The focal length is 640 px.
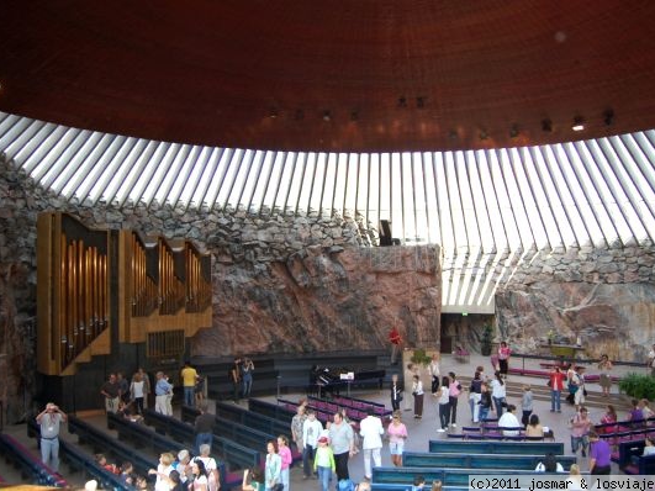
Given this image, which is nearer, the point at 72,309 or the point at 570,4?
the point at 570,4

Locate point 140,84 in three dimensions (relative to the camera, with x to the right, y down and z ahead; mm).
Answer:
(-3312, -2844, 11361)

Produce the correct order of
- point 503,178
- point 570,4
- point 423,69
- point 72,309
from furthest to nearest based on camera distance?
point 503,178, point 72,309, point 423,69, point 570,4

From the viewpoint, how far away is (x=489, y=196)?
2230cm

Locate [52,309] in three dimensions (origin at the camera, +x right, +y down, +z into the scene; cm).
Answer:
(-541, 125, 1268)

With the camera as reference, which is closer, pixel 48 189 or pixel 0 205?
pixel 0 205

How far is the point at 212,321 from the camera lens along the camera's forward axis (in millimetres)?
19466

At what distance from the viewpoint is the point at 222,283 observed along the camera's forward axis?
65.7 feet

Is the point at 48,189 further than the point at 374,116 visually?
Yes

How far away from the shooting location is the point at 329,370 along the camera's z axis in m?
16.3

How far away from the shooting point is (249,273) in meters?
20.4

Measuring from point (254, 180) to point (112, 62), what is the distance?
11280 mm

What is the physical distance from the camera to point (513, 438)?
31.0 feet

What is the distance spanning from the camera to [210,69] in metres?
10.7

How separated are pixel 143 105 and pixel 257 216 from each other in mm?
9706

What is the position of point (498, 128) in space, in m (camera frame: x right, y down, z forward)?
(3.80, -2.58, 14.10)

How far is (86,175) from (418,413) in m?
11.7

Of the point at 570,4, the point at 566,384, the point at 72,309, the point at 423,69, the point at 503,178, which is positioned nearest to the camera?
the point at 570,4

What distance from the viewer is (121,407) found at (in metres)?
12.2

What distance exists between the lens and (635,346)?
70.4 ft

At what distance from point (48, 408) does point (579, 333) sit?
1833cm

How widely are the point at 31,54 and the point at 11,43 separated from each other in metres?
0.48

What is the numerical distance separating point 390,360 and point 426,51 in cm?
1119
